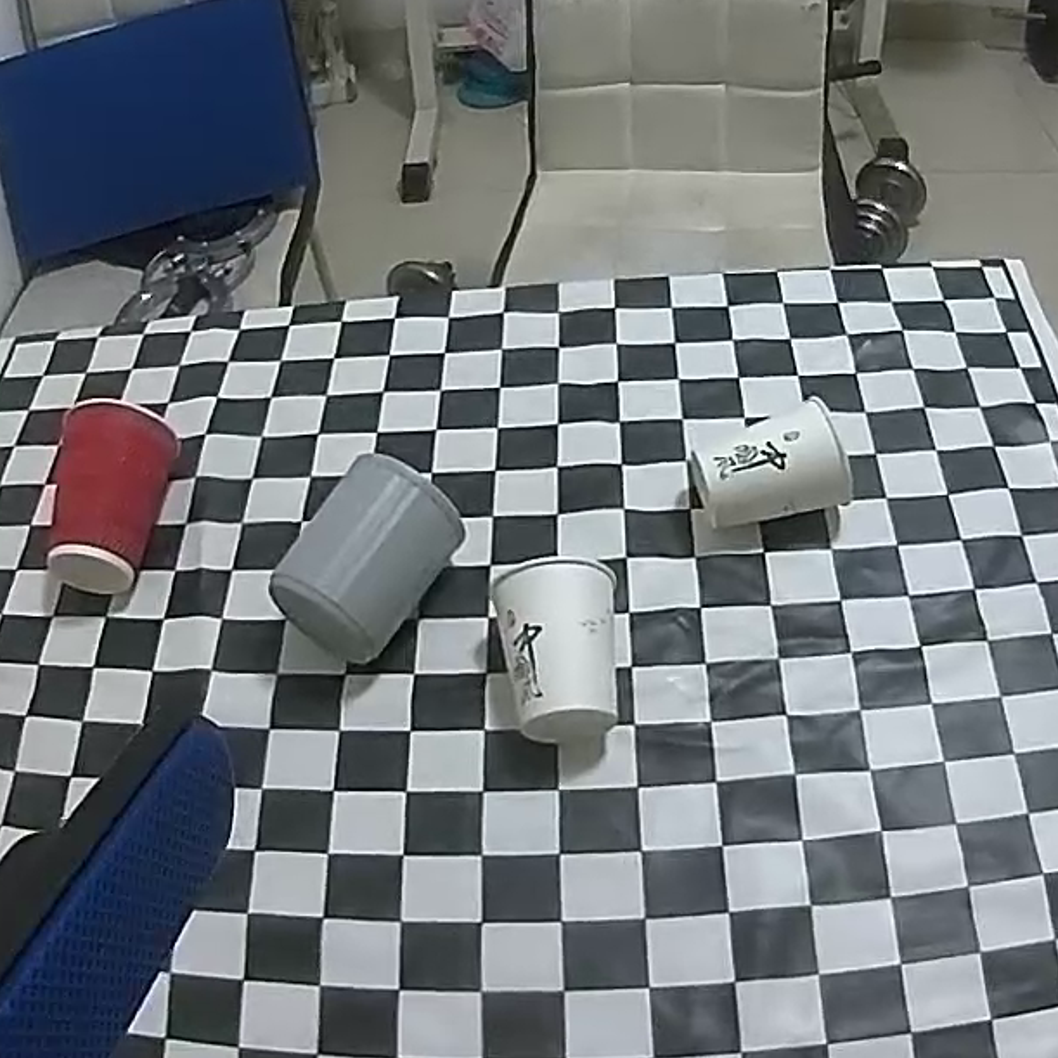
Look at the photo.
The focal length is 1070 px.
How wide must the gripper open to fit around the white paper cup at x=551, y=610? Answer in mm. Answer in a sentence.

The breadth of the white paper cup at x=551, y=610 is about 61 mm.

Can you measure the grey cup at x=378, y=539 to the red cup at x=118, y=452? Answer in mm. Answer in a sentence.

The segment joining the grey cup at x=378, y=539 and the red cup at x=118, y=452 has a length of 208 mm.

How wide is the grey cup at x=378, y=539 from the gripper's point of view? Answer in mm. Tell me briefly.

The grey cup at x=378, y=539 is approximately 79 mm in width.

